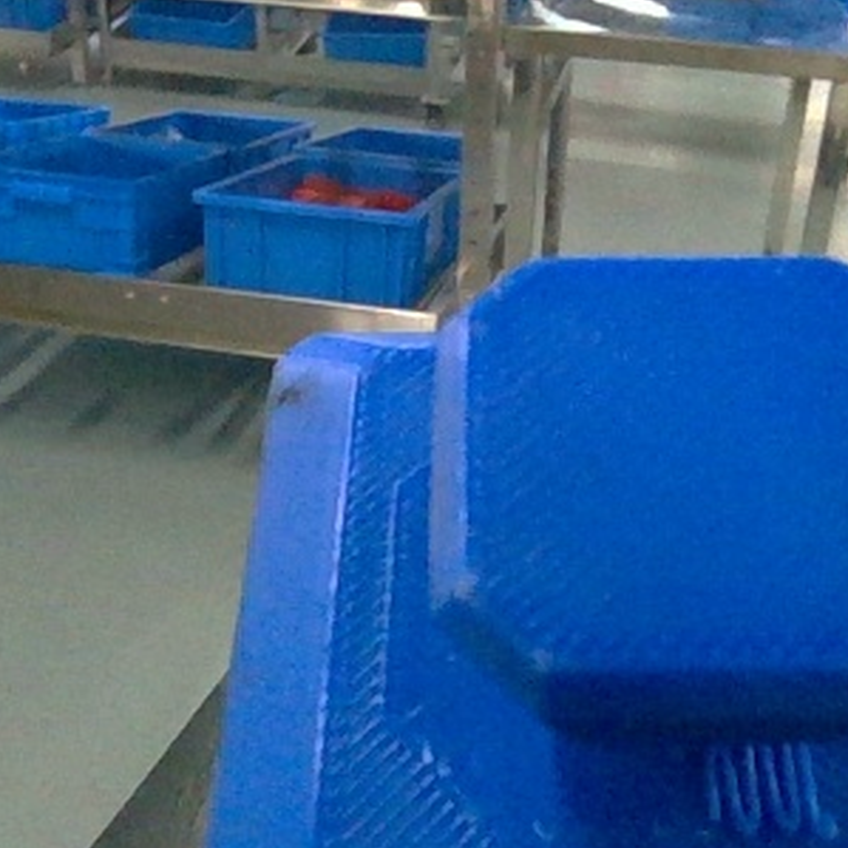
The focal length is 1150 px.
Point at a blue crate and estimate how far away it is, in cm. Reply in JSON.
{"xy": [279, 245], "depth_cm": 178.5}
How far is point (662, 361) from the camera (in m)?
0.065
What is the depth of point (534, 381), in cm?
6.5
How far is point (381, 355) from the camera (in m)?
0.076
